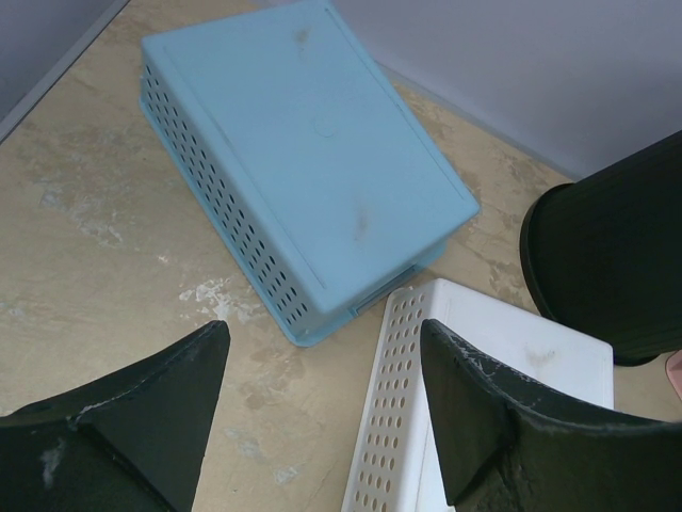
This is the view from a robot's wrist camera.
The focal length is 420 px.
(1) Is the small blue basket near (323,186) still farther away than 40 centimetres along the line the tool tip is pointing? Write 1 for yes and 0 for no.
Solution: 0
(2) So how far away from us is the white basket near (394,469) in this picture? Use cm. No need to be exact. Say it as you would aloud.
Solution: twenty-nine centimetres
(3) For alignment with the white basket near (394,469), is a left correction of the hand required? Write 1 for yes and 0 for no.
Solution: 0
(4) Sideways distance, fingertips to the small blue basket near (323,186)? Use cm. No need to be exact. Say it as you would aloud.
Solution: one centimetre left
